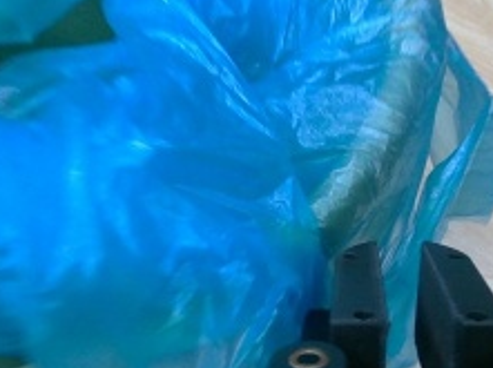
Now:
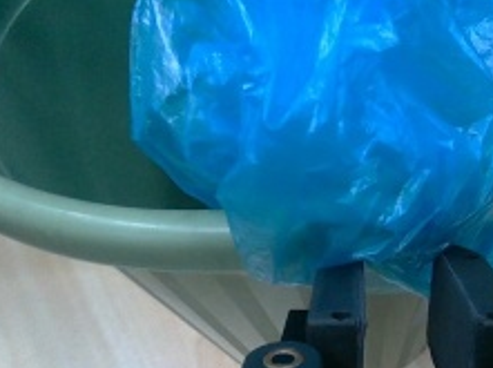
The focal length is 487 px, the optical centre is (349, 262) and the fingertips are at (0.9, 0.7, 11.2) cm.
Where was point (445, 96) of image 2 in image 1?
[237, 176]
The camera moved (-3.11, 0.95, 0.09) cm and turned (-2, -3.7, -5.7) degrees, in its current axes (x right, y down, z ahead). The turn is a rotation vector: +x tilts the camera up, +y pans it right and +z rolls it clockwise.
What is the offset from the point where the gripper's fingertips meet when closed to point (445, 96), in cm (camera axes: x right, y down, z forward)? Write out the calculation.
Match in image 1: (237, 176)
Lens distortion: small
With the camera's turn undone = (237, 176) rotated by (2, 3.7, 5.7) degrees = (279, 150)
Disparity in x = 279 - 445 = -166 px
Pixels from centre = 279 - 349 = -70 px
Depth = (focal length · move right - pixels from centre · move ahead) / disparity = (487 · (-3.11) - (-70) · 0.09) / (-166) = (-1514.57 - (-6.3)) / (-166) = -1508.27 / (-166) = 9.1 cm
Right of the camera = (x - centre x) · depth / focal length = (445 - 349) · 9.1 / 487 = 1.8 cm
Down from the camera = (y - centre y) · depth / focal length = (96 - 262) · 9.1 / 487 = -3.1 cm
Offset = (right, down, depth) - fingertips = (1.8, -3.1, 9.1) - (0.9, 0.7, 11.2) = (0.9, -3.8, -2.1) cm
Between the fingers? no
